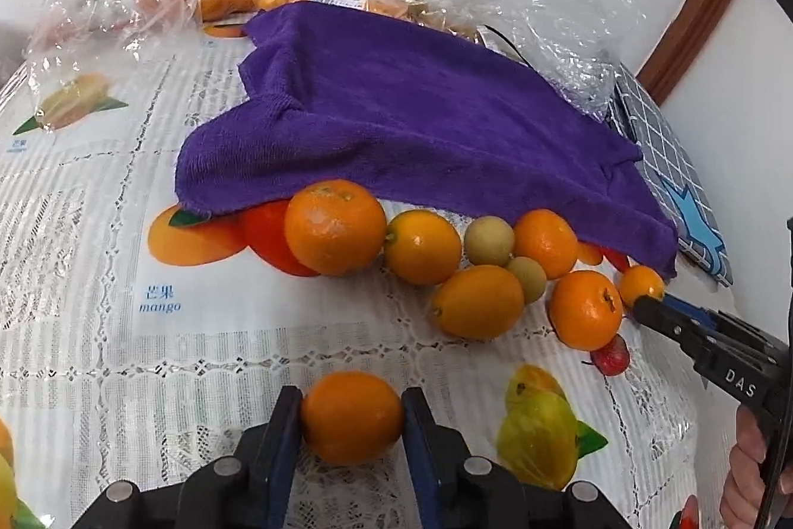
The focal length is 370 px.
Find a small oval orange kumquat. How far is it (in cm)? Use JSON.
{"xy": [352, 419], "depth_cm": 10.3}
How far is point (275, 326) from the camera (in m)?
0.136
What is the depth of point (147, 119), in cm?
17.3
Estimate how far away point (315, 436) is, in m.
0.105
